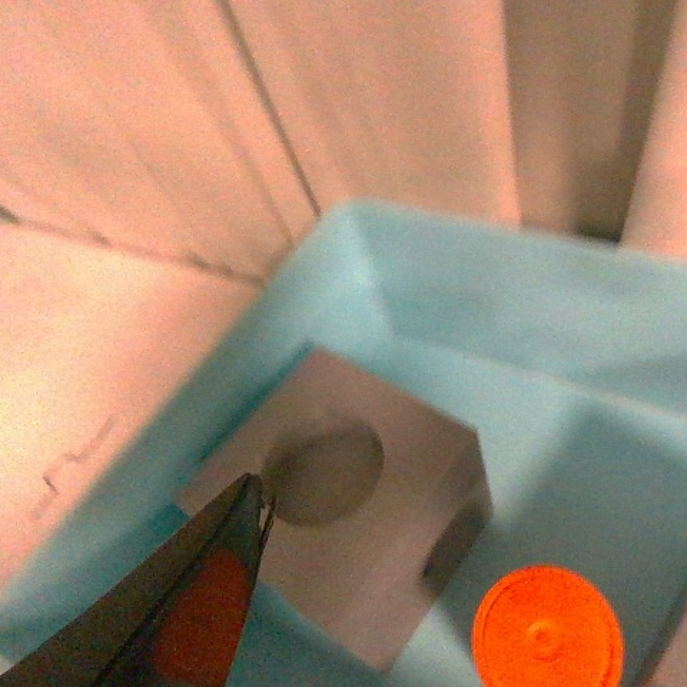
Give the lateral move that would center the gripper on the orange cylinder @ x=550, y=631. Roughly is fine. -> Right 3 cm
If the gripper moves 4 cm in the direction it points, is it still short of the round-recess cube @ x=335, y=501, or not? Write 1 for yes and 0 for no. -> 1
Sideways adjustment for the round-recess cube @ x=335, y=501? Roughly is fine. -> Left 4 cm
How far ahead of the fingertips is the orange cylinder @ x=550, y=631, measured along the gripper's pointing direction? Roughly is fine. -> Approx. 3 cm
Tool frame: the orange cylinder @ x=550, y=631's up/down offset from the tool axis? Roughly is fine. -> Down 9 cm
